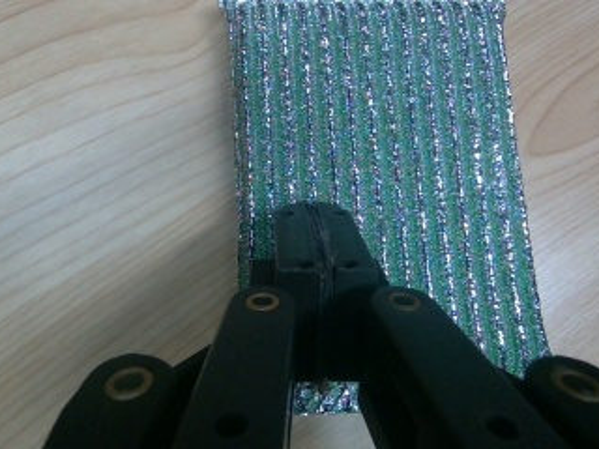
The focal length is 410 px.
What's the z-distance of the surface at 115,57 from the camera? Measure in metres. Answer: 0.129 meters
More than 0.08 meters between the camera and the surface at 279,345? Write 1 for yes and 0 for no. Answer: 0
Is the surface at 375,195 more than 0.3 meters from where the picture was taken? Write 1 for yes and 0 for no. Answer: 0
